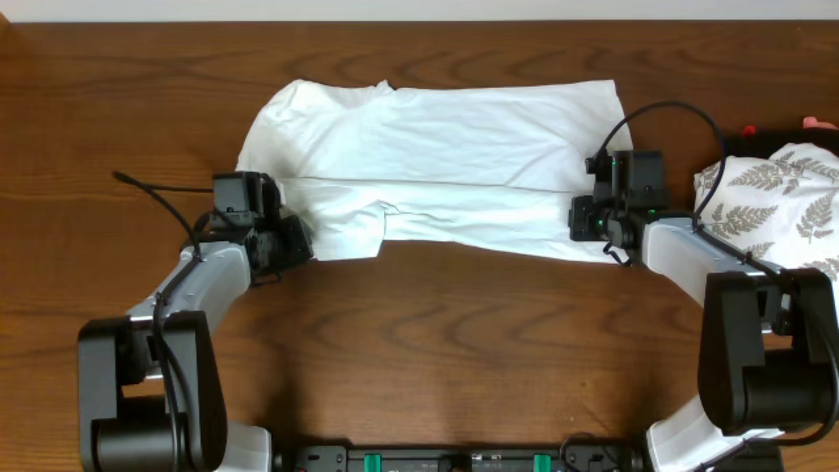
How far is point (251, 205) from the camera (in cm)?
73.7
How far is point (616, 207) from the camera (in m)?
0.811
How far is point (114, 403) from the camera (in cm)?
44.6
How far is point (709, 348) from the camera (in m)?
0.497
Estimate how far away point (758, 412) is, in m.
0.464
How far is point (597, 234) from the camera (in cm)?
85.1
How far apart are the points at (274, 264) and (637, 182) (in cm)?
47.7
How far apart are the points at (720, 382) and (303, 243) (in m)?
0.542
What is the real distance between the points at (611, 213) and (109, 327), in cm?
61.7
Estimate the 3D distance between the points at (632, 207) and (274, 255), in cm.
45.9
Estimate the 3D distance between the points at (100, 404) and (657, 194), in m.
0.630
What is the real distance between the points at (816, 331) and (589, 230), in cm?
40.7
